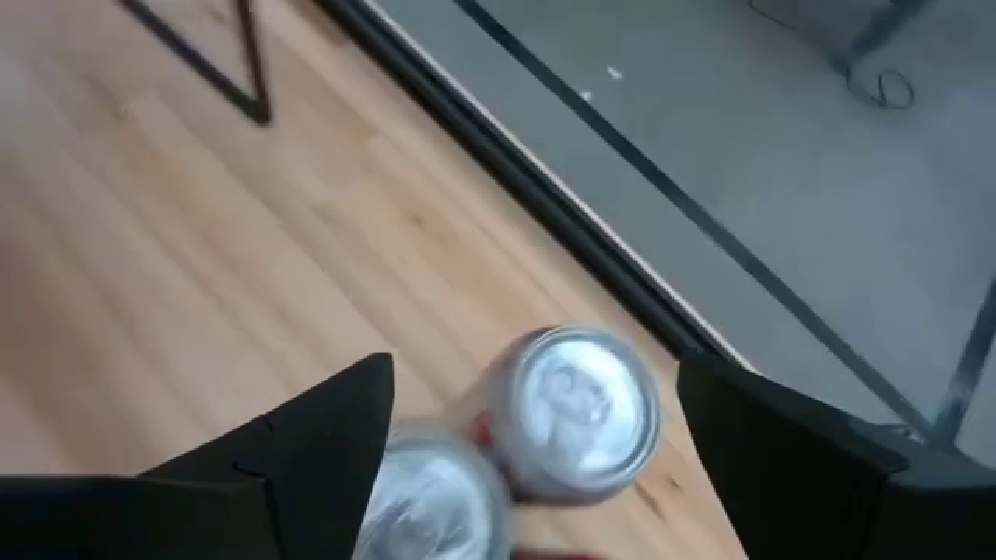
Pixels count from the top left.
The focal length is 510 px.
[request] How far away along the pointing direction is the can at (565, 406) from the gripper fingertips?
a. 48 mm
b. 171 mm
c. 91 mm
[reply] a
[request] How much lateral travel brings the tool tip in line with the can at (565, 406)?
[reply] 13 mm to the right
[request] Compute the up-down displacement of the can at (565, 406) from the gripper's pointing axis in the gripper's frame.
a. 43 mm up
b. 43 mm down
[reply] b
